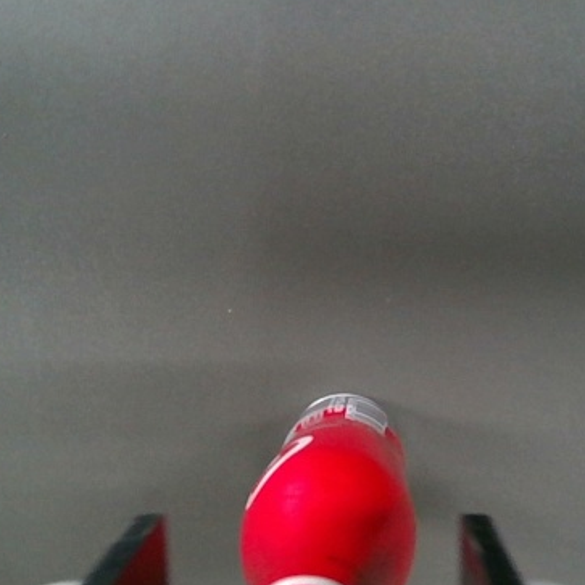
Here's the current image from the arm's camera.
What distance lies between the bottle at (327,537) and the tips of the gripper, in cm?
I estimate 1.1 centimeters.
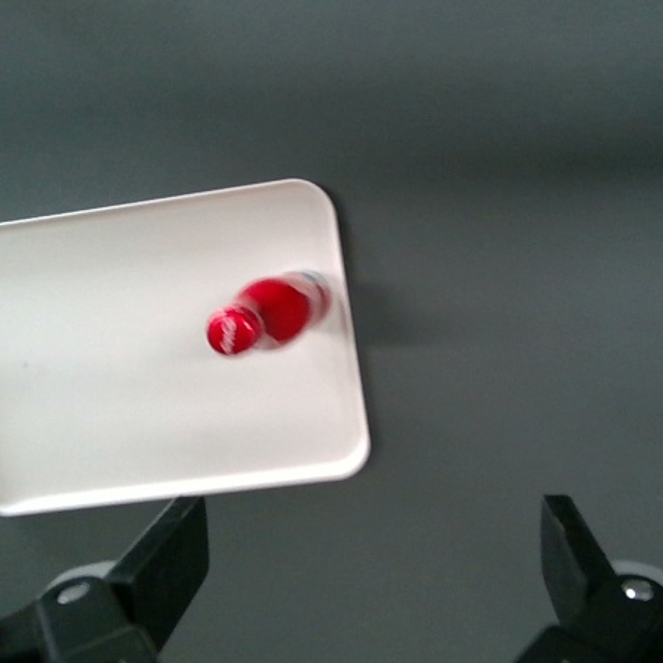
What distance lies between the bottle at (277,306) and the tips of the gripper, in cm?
I estimate 21.3 centimeters.
